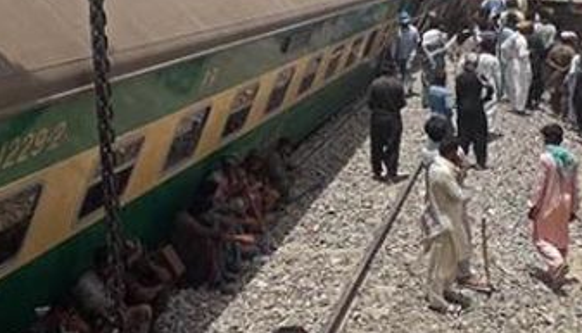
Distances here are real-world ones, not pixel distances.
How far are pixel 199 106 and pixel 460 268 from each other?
289cm

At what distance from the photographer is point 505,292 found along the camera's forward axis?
9.96 metres

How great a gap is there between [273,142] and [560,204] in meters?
4.48

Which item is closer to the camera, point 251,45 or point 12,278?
point 12,278

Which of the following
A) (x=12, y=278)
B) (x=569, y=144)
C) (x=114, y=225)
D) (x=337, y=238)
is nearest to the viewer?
(x=114, y=225)

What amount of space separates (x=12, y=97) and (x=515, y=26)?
14.3m

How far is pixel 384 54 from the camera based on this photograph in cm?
2056

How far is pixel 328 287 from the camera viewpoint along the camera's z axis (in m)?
10.1

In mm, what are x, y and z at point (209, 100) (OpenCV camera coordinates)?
(-736, -598, 9792)

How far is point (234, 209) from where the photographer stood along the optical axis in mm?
10551

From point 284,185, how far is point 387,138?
1900 mm

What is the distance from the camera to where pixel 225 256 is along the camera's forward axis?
10.4 meters

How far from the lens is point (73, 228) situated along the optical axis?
7.95 metres

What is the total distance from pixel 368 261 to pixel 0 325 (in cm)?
430

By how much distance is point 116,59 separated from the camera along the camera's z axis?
745 cm

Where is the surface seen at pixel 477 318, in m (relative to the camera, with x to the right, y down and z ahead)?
(1.65, 1.34, 9.29)

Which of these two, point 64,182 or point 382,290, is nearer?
point 64,182

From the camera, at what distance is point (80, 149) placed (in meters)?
7.37

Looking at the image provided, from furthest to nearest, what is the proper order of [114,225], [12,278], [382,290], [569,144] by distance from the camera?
[569,144] → [382,290] → [12,278] → [114,225]

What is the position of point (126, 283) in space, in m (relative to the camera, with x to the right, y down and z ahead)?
(-1.29, 0.93, 8.45)

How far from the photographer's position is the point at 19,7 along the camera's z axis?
7.09 meters

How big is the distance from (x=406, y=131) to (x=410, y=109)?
1947 mm

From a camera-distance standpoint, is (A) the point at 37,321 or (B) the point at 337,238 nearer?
(A) the point at 37,321
